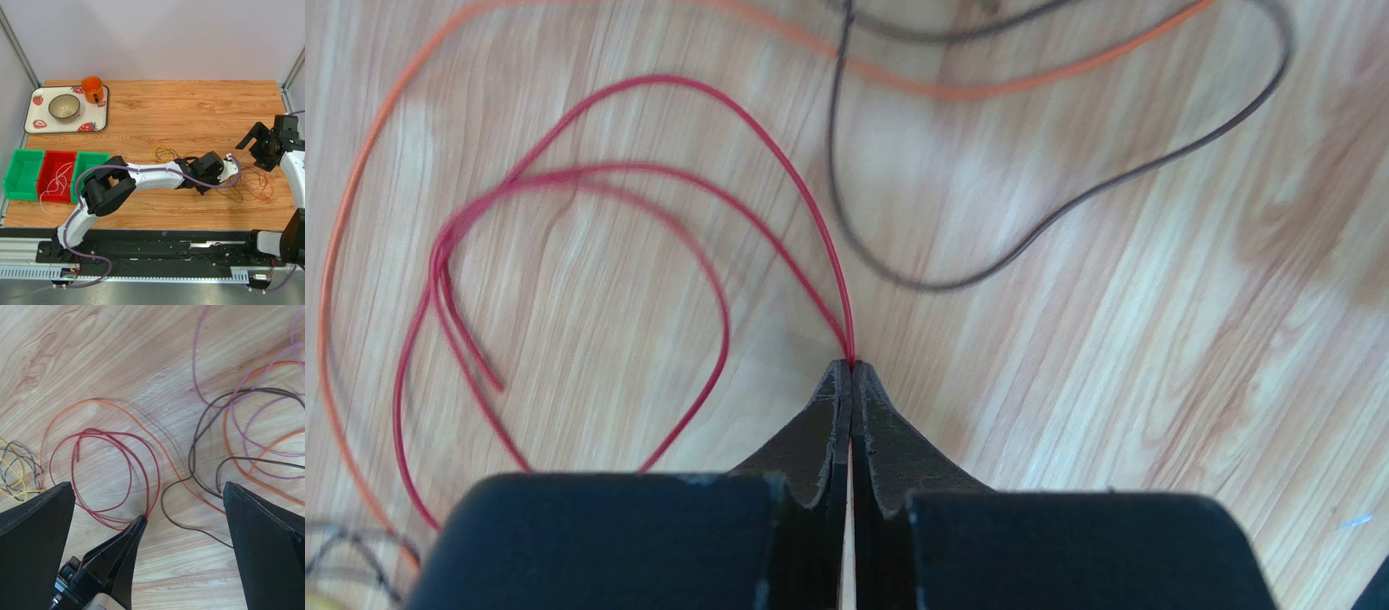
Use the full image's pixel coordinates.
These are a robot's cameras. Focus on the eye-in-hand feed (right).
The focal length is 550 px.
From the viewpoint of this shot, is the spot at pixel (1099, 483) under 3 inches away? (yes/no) no
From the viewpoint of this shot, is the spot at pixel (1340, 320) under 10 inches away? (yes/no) yes
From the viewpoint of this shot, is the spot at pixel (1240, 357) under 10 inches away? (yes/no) yes
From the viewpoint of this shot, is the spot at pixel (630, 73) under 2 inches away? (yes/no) no
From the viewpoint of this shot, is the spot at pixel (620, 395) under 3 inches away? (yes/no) no
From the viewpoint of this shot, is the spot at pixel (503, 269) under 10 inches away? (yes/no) yes
